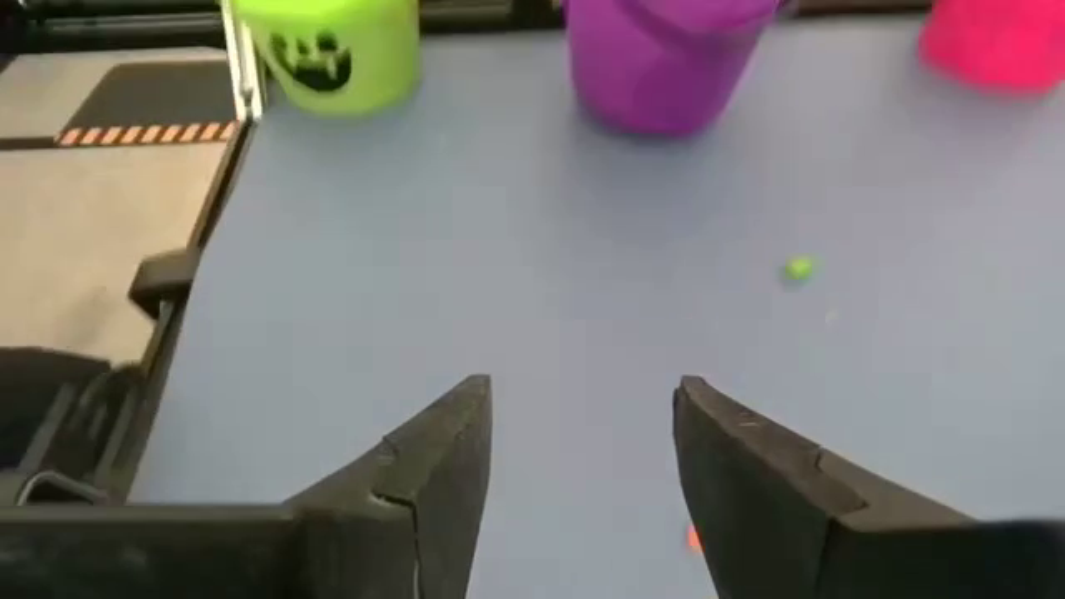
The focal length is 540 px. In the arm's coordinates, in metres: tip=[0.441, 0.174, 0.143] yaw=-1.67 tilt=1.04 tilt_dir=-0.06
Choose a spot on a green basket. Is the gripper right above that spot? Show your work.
Green basket: at (335, 44)
Going straight down, the gripper lands at: (586, 567)
Error right in the image ≈ -0.148 m
Error up in the image ≈ 0.301 m
Image right, in the arm's axes = (cos(yaw), sin(yaw)) = (cos(-1.67), sin(-1.67)) = (-0.099, -0.995)
Image up, in the arm's axes = (-sin(yaw), cos(yaw)) = (0.995, -0.099)
Move = error right × image right + error up × image up = -0.148 × (-0.099, -0.995) + 0.301 × (0.995, -0.099) = (0.314, 0.117) m
Target = tip + move = (0.441, 0.174) + (0.314, 0.117) = (0.755, 0.291) m
Length of the move = √(0.314² + 0.117²) = 0.335 m
Lined up (within 0.02 m)? 0.335 ≥ 0.02, so no
